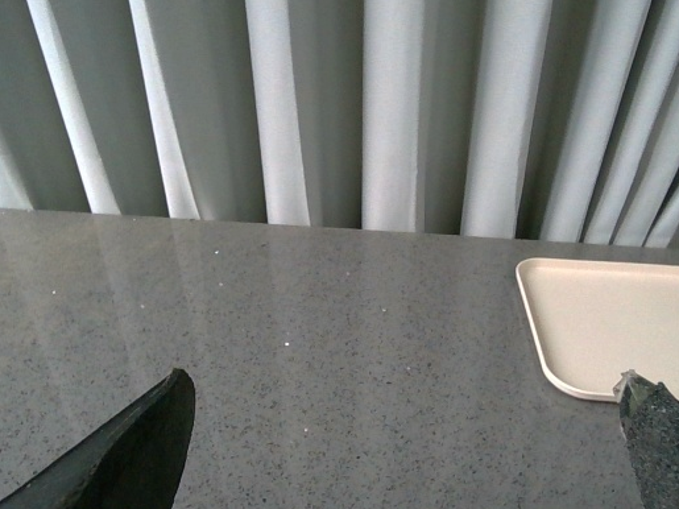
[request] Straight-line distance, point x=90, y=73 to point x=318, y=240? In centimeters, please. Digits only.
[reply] 33.5
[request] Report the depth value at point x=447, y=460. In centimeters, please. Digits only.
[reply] 36.5
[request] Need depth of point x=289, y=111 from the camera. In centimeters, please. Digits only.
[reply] 61.7
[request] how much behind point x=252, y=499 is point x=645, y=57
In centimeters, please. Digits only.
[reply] 20.2
